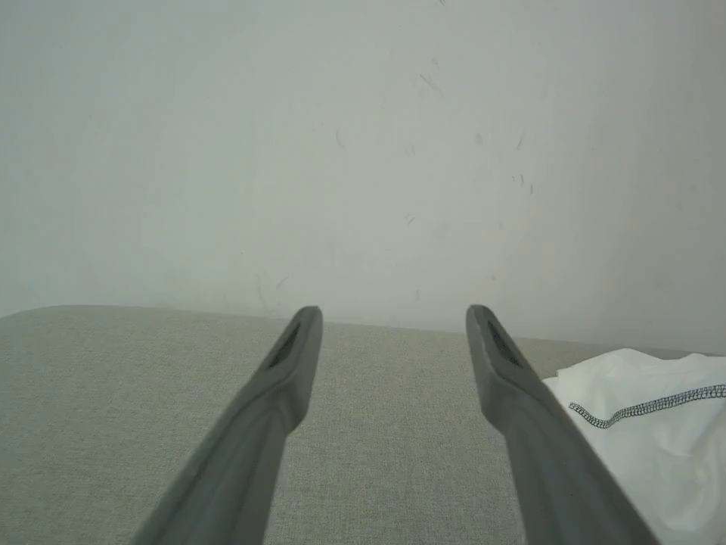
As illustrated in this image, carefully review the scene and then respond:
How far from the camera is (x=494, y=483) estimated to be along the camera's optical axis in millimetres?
267

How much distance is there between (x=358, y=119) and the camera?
530 millimetres

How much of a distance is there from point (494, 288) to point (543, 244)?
0.11 m

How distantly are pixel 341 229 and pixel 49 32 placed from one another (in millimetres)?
462

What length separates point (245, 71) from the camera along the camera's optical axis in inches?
20.24

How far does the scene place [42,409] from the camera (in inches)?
12.50

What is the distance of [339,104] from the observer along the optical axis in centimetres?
52.4

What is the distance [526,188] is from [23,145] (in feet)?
2.43

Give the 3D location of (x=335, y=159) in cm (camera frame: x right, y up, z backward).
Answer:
(-4.0, 16.5, -55.2)

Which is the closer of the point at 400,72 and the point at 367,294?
the point at 400,72

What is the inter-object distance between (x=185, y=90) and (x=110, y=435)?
1.444ft

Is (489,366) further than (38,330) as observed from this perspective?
No

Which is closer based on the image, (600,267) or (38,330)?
(38,330)

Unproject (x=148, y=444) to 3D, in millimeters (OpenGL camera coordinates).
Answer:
(-155, -125, -288)

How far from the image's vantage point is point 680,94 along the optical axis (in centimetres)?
48.5

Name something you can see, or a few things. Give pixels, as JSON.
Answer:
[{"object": "garment", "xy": [704, 446]}]

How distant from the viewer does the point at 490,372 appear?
0.08 m

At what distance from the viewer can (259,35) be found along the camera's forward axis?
49.7cm
